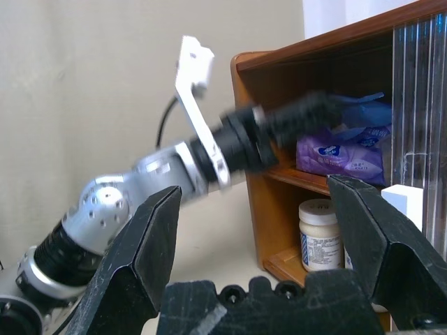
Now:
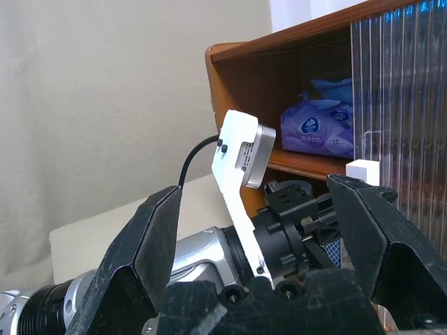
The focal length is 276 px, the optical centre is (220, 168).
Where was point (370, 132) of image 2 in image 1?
[412, 153]
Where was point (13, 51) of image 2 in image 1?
[53, 59]
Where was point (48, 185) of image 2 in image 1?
[77, 188]
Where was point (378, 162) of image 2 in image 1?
[421, 190]
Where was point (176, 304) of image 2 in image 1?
on the gripper
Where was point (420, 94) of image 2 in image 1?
out of view
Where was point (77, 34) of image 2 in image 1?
[112, 43]
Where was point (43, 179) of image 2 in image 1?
[73, 181]
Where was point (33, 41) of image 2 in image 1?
[72, 50]
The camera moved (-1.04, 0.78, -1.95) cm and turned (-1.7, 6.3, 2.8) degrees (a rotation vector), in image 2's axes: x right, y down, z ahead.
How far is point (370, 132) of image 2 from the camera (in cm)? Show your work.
Match in image 1: (412, 153)
Lens distortion: small
Corrected for the turn = (412, 153) rotated by (1.7, -6.3, -2.8) degrees = (369, 138)
Parallax in y = 138 − 132 = 6 px, too small to triangulate
Estimated depth ≈ 23.2 cm
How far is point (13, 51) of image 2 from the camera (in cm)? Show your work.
Match in image 1: (53, 59)
Lens distortion: small
Corrected for the turn = (53, 59) rotated by (1.7, -6.3, -2.8) degrees = (0, 50)
Parallax in x = 0 − 13 = -13 px
Pixels from centre = 0 − 220 = -220 px
Depth = (focal length × move right − pixels from centre × move ahead) ÷ parallax = (276 × (-1.04) − (-220) × (-1.95)) ÷ (-13) = (-287.04 − 429) ÷ (-13) = -716.04 ÷ (-13) = 55.1 cm
